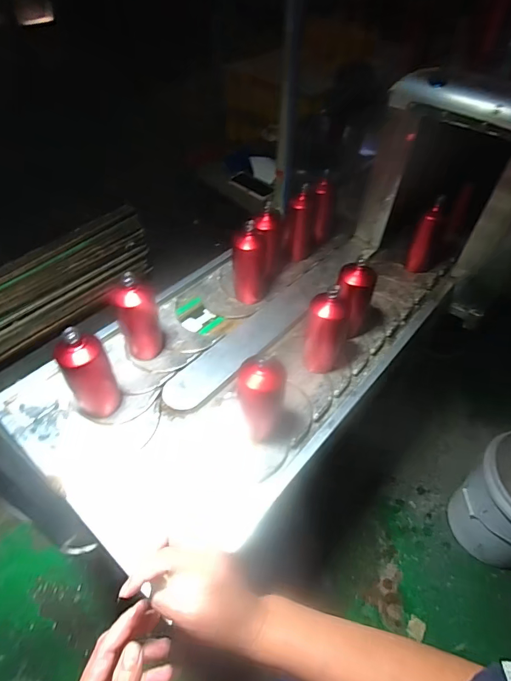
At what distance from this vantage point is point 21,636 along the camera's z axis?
1108 mm

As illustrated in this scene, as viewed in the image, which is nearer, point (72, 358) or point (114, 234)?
point (72, 358)

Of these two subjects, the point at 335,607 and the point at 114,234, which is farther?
the point at 114,234

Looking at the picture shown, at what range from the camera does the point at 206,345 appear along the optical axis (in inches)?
36.44

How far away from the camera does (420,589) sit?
1.235 metres

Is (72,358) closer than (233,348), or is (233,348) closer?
(72,358)

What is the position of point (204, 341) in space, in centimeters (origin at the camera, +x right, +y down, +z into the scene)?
(-11.7, 0.3, 93.2)

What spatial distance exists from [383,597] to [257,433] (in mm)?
876

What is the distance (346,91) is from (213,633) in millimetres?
1971

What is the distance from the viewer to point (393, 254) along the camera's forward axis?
114.0 cm

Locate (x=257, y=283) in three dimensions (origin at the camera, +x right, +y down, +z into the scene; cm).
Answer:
(0.6, -14.3, 100.3)

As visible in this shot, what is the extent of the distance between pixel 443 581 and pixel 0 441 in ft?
4.314

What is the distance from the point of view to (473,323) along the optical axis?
110.2 centimetres

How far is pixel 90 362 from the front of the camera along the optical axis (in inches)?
27.74

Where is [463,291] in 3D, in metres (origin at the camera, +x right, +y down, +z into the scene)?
(0.555, -0.131, 1.078)

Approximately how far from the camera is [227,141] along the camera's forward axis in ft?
7.357

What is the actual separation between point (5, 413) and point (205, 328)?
1.479 ft

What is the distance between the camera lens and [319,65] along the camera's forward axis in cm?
231.4

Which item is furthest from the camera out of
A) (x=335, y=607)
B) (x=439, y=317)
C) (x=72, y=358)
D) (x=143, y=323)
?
(x=439, y=317)

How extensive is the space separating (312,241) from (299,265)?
10.6 cm

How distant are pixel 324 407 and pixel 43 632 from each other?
103.4 centimetres

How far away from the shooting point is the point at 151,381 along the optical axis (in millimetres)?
858

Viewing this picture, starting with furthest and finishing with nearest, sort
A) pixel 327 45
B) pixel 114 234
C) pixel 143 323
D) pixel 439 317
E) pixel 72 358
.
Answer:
1. pixel 327 45
2. pixel 114 234
3. pixel 439 317
4. pixel 143 323
5. pixel 72 358
